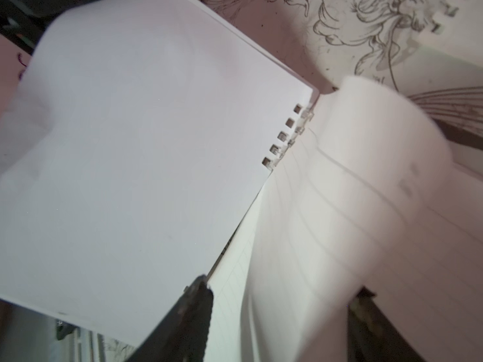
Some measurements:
Would the gripper have to move left or right to meet the thin white hole-punched paper page at (118,179)? Reply in plain English. Looks like left.
Based on the hand-eye camera, up or down to aim at the thin white hole-punched paper page at (118,179)? Reply in plain English. I'd say up.
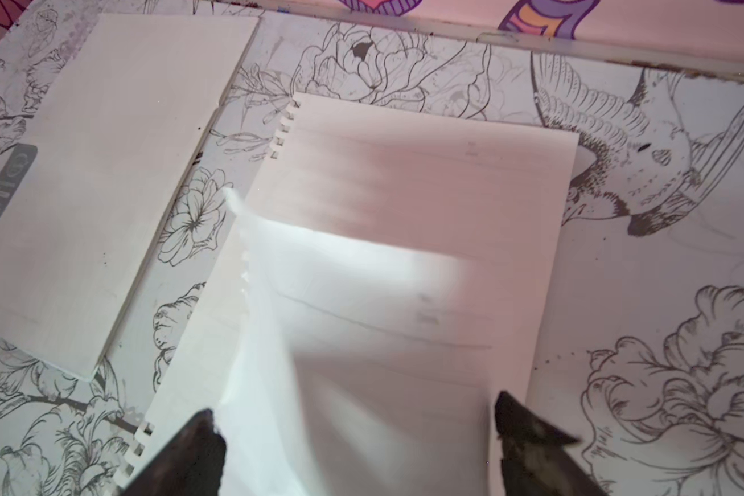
Would the gripper have to move left or right to meet the spiral notebook at (418,204)? Reply in plain English. Looks like right.
